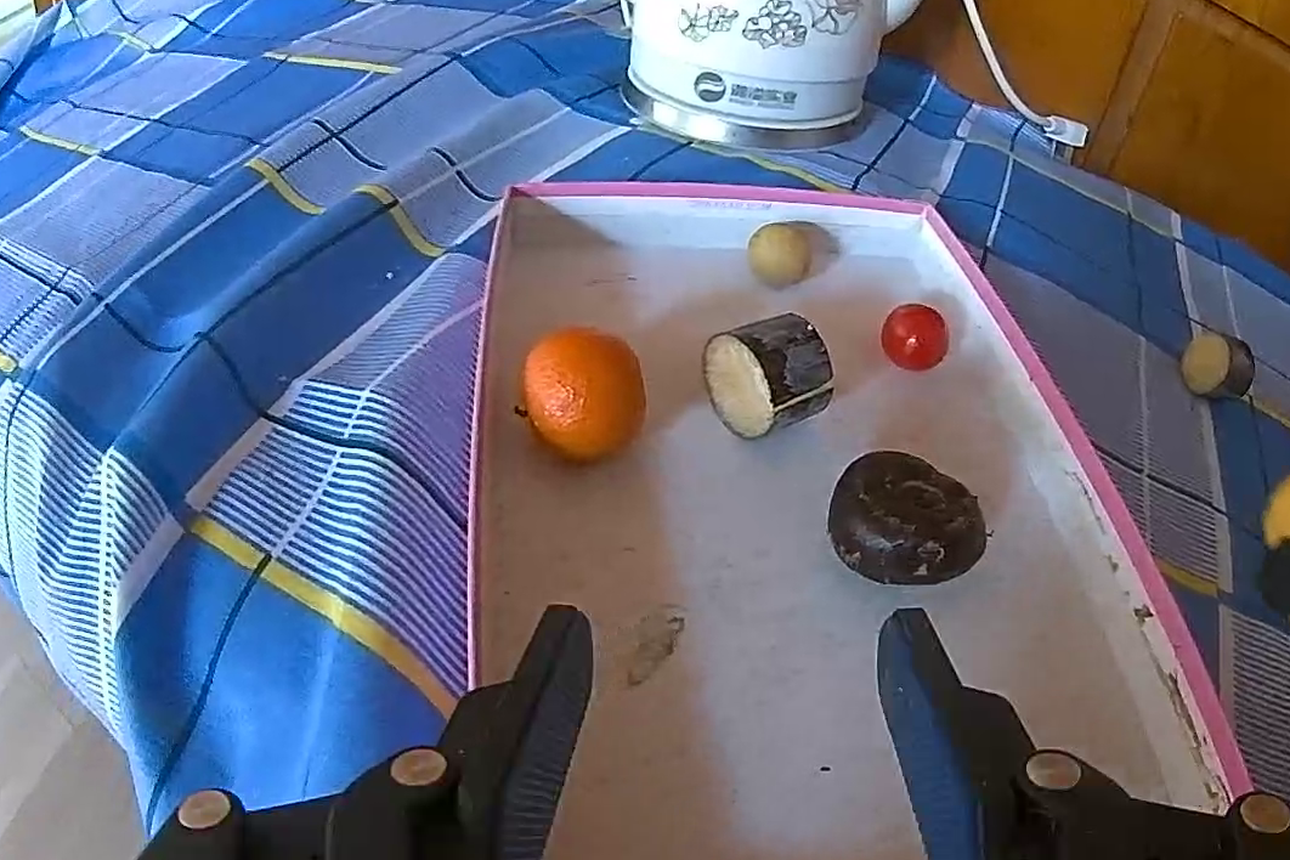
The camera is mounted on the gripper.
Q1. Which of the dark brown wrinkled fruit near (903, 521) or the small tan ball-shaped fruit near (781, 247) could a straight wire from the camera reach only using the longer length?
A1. the small tan ball-shaped fruit

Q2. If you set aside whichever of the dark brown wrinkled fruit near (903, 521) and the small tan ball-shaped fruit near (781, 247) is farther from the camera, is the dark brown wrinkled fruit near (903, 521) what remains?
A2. yes

